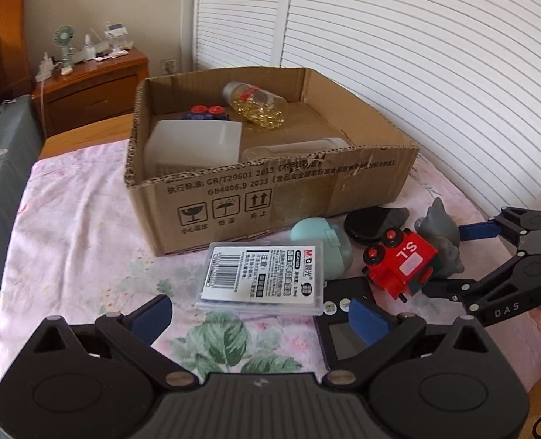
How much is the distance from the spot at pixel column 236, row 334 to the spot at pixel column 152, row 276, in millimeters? 79 millimeters.
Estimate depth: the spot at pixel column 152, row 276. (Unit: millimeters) 194 millimeters.
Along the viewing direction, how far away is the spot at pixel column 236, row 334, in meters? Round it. 0.17 meters.
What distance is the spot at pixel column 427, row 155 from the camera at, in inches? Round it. 19 inches.
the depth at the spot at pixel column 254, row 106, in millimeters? 317 millimeters.
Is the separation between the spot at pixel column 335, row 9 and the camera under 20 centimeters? Nope.
